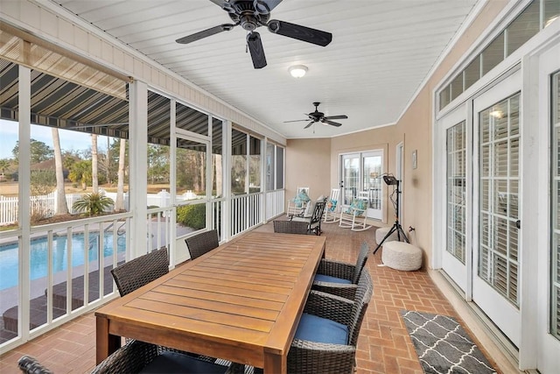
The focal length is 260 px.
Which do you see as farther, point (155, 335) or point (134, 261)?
point (134, 261)

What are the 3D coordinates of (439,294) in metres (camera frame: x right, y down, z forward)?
(1.85, 1.25, 2.95)

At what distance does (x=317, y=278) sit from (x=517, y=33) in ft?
7.71

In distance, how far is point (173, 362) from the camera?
1.31m

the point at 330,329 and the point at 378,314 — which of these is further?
the point at 378,314

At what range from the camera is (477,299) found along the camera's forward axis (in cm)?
240

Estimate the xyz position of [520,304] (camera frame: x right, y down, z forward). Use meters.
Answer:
(1.63, 0.80, 1.73)

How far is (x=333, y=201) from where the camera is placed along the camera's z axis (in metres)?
7.75

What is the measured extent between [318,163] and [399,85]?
501 cm

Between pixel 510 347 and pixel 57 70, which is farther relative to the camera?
pixel 57 70

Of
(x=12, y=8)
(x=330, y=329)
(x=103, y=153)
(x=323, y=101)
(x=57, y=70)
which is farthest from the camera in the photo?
(x=323, y=101)

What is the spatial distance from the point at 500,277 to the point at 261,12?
270cm

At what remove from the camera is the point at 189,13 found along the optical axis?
7.60 feet

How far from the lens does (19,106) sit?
6.68 ft

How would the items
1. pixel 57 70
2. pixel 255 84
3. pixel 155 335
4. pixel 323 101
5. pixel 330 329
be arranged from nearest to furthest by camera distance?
pixel 155 335 < pixel 330 329 < pixel 57 70 < pixel 255 84 < pixel 323 101

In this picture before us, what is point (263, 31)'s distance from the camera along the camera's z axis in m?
2.56

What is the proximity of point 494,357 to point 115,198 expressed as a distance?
3770mm

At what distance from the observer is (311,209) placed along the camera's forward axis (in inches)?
224

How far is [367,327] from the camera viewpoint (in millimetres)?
2342

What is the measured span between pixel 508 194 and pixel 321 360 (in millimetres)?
1887

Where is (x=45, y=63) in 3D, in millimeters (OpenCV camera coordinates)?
(-2012, -1056, 2184)

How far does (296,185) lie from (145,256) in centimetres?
761

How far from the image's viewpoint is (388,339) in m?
2.16
